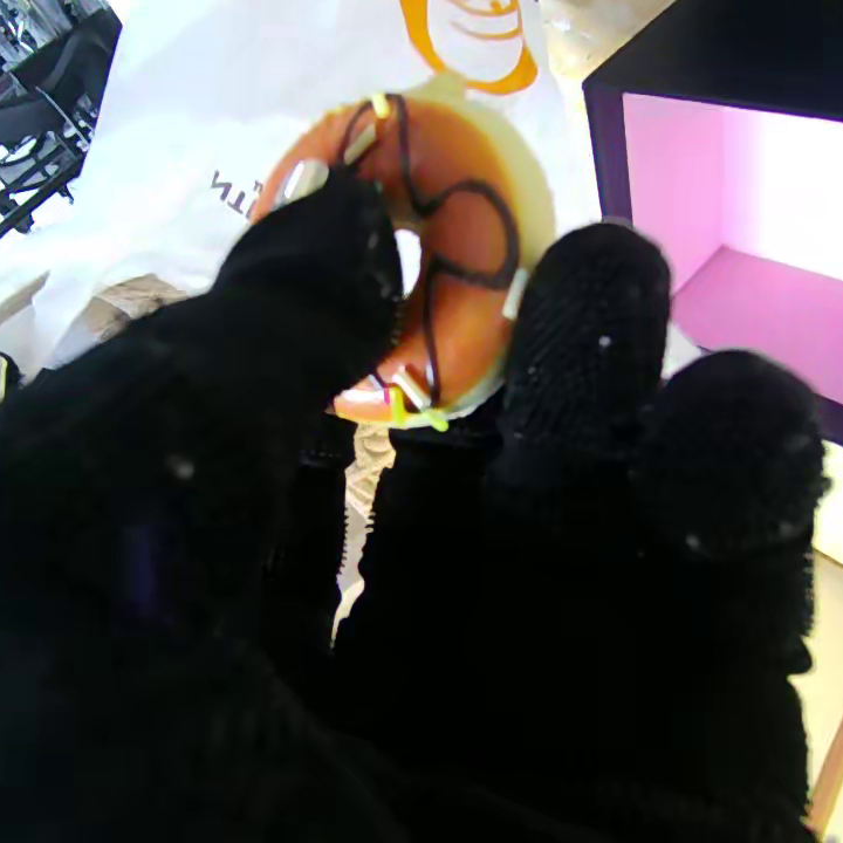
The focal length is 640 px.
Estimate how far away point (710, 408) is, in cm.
8.4
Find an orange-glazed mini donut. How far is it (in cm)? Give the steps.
Pixel: (423, 142)
Edge pixels: (357, 103), (485, 400)
Size in the image = sqrt((485 - 357)^2 + (400 - 103)^2) = 323 px
Real size ≈ 6.0 cm
Distance = focal length * real size / size in the image = 640 * 6.0 / 323 = 11.9 cm
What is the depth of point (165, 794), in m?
0.053
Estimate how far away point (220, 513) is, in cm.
6.5
